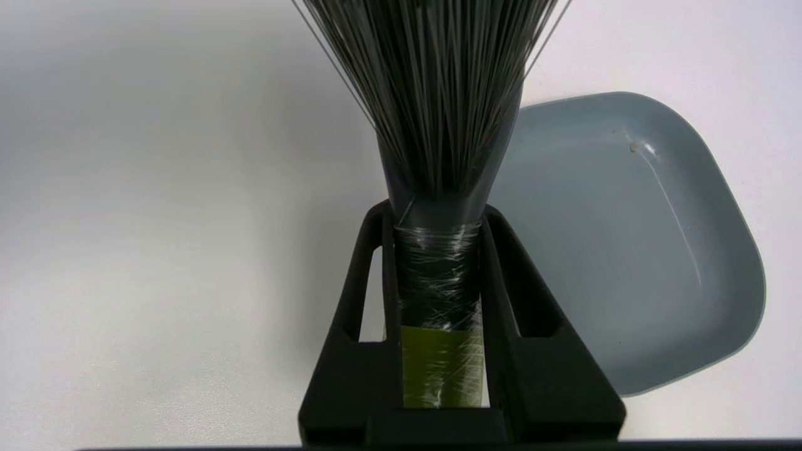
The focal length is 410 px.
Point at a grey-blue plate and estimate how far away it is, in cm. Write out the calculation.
Position in the image: (611, 196)
Edge pixels: (549, 102), (722, 358)
Size in pixels = √((722 − 549)² + (358 − 102)²) = 309 px
True size ≈ 14.8 cm
Distance from the camera = focal length × true size / size in pixels = 410 × 14.8 / 309 = 19.6 cm
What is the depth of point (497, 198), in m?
0.196
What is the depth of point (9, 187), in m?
0.155
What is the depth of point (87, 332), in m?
0.149
